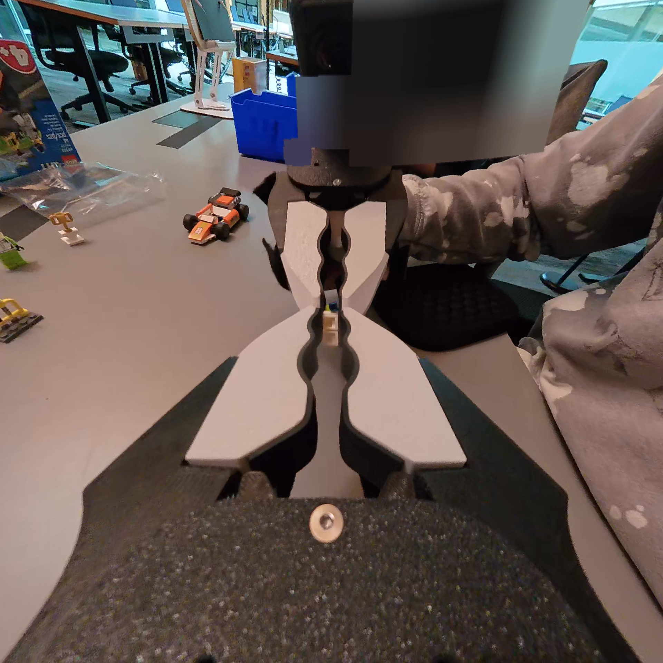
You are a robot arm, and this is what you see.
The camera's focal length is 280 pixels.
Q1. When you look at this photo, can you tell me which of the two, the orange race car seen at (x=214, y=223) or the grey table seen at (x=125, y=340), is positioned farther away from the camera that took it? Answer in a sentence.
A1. The orange race car is further away.

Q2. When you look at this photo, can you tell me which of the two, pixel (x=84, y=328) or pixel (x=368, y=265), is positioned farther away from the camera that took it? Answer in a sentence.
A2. Pixel (x=84, y=328) is further away.

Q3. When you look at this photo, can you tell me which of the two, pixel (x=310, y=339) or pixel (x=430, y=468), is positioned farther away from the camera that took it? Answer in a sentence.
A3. Pixel (x=310, y=339) is further away.

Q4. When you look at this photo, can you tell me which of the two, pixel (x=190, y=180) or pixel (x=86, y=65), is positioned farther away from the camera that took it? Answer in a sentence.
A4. Pixel (x=86, y=65) is further away.

